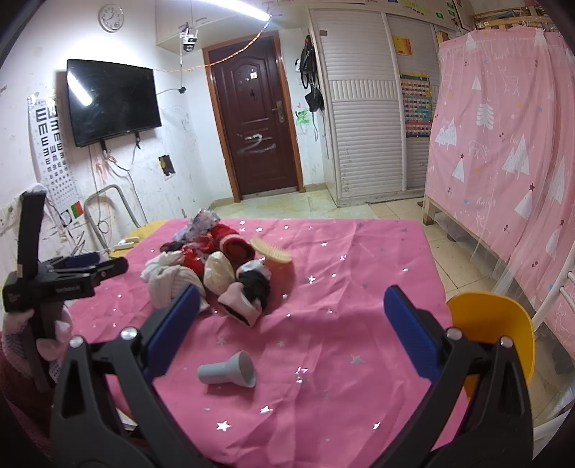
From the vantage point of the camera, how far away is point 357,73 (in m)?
1.576

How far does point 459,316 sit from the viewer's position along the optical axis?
32.2cm

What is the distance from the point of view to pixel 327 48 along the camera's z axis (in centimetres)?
146.5

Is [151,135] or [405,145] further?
[405,145]

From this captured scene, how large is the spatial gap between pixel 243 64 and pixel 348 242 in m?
2.646

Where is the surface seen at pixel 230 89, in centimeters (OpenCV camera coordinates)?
(-72.3, -161.8, 217.5)

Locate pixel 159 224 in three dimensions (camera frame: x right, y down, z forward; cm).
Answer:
(-74.5, -1.7, 108.7)

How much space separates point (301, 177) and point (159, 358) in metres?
2.691

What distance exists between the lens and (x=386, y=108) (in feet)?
5.629

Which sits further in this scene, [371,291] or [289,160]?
[289,160]

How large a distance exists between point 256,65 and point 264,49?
0.232 meters

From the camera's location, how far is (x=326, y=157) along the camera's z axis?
2.251 metres

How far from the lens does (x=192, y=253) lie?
0.270m

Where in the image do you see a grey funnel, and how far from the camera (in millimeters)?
(230,371), 150 millimeters

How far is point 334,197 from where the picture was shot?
2239mm

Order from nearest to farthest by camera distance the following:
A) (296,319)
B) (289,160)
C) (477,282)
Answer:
(296,319), (477,282), (289,160)

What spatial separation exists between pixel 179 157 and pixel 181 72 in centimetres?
109.4

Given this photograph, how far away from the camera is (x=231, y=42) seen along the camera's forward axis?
1.820 m
